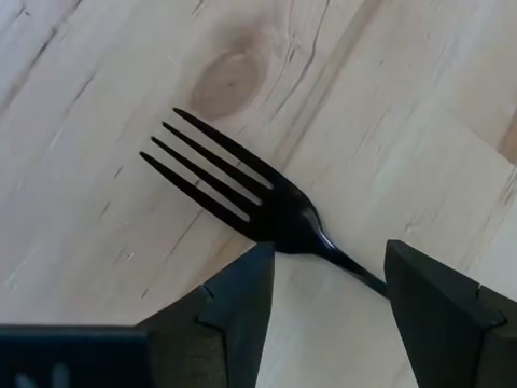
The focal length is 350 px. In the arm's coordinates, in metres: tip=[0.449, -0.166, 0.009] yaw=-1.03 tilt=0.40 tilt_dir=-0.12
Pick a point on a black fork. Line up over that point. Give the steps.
Black fork: pixel (282, 222)
Going straight down, the gripper lands at: (323, 251)
Error right in the picture ≈ -0.015 m
Error up in the picture ≈ 0.010 m
Picture right, in the arm's axes = (cos(yaw), sin(yaw)) = (cos(-1.03), sin(-1.03)) = (0.515, -0.857)
Picture up, in the arm's axes = (-sin(yaw), cos(yaw)) = (0.857, 0.515)
Move = error right · picture right + error up · picture up = -0.015 · (0.515, -0.857) + 0.010 · (0.857, 0.515) = (0.001, 0.018) m
New position = tip + move = (0.449, -0.166) + (0.001, 0.018) = (0.450, -0.148) m
Distance to move = √(0.001² + 0.018²) = 0.018 m
Lined up before moving (within 0.02 m)? 0.018 < 0.02, so yes
